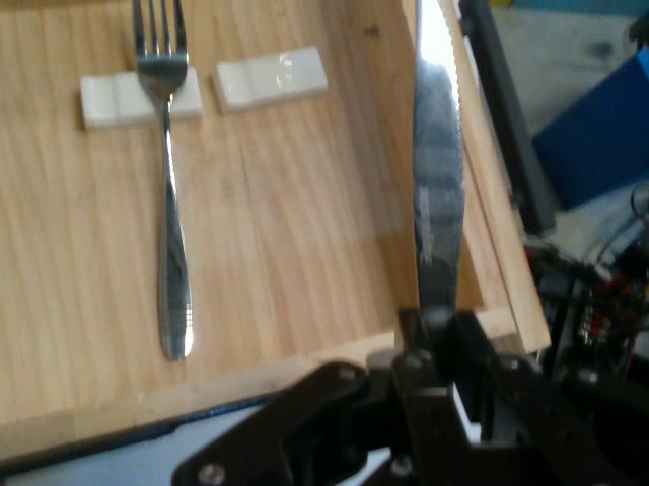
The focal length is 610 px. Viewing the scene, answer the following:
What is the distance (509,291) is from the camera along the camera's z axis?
0.352 metres

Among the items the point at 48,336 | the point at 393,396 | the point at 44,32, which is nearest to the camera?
the point at 393,396

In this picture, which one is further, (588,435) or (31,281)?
(31,281)

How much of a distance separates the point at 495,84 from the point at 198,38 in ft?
0.682

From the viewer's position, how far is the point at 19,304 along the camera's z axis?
1.216 ft

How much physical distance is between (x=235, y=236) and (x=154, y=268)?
2.17 inches

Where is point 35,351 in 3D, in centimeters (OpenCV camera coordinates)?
(-17.1, 6.5, 36.6)

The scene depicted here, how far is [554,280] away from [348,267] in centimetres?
42.4

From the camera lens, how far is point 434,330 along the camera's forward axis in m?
0.175

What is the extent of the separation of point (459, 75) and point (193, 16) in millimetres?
196

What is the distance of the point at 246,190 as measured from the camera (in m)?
0.412

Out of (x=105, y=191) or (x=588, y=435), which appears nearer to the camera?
(x=588, y=435)

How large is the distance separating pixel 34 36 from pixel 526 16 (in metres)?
1.067

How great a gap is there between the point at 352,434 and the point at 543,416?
0.041 m

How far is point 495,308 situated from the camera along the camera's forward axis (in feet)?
1.141

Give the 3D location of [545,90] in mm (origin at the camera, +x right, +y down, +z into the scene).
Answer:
(431, -299, 1214)

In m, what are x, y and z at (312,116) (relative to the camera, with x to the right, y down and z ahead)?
(-0.009, -0.089, 0.433)

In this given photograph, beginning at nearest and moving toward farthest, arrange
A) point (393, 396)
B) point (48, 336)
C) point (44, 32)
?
point (393, 396)
point (48, 336)
point (44, 32)

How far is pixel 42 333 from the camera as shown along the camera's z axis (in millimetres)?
369

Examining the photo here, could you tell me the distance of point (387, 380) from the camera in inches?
5.64

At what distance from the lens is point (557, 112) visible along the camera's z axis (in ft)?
3.957

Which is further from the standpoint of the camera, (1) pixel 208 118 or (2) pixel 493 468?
(1) pixel 208 118

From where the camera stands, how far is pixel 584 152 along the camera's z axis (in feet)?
3.580
